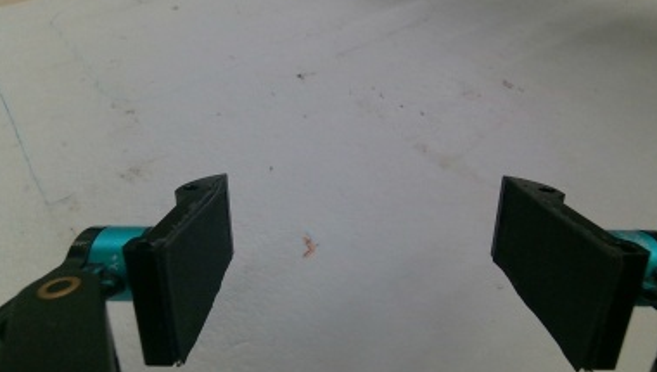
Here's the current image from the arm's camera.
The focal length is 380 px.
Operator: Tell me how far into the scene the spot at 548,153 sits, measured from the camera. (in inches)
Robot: 8.8in or so.
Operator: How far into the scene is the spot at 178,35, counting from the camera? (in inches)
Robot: Its depth is about 11.8in.
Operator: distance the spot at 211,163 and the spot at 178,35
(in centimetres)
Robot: 15.0cm
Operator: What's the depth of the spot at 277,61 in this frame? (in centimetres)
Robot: Roughly 27.8cm from the viewpoint.
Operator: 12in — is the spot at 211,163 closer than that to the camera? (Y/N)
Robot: Y
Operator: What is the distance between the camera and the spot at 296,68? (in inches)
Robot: Somewhere near 10.7in.
